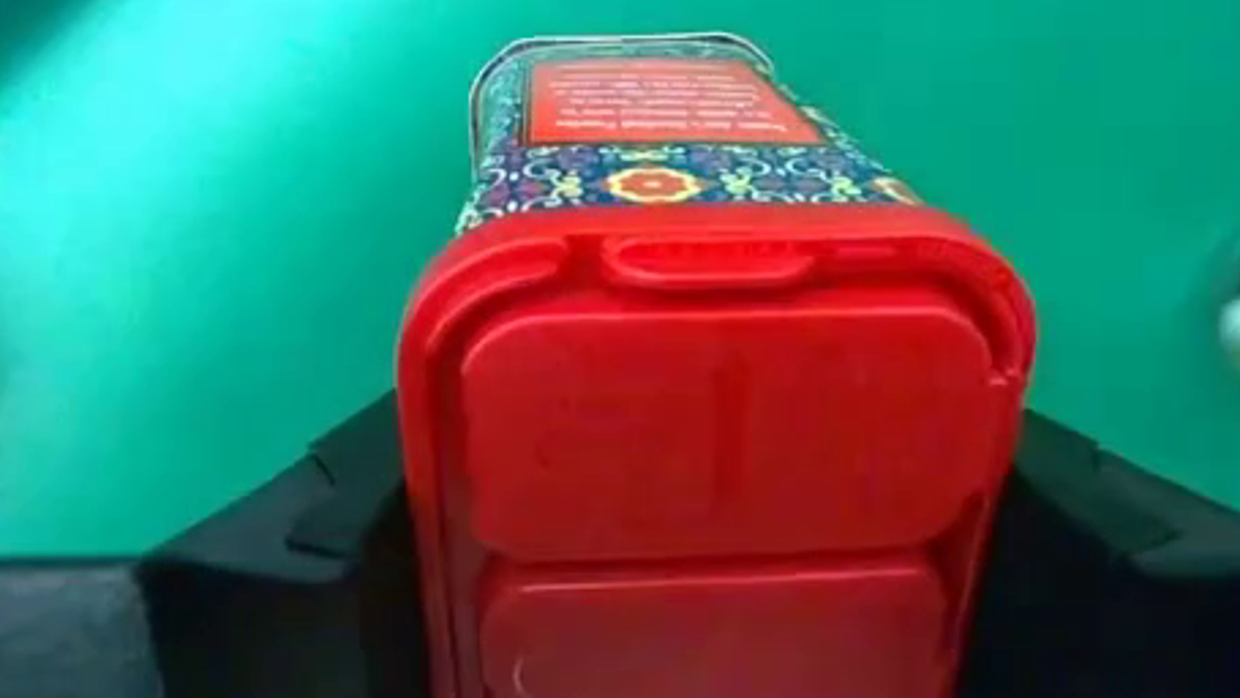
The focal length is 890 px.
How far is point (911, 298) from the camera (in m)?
0.062
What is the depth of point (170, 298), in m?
0.242
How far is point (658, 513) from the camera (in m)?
0.066
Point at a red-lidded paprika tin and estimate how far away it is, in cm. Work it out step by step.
Location: (701, 388)
Endpoints: (399, 373), (1028, 373)
Apparent span = 1028 - 399 = 629 px
True span ≈ 4.6 cm
Depth = focal length · true span / apparent span = 890 · 4.6 / 629 = 6.5 cm
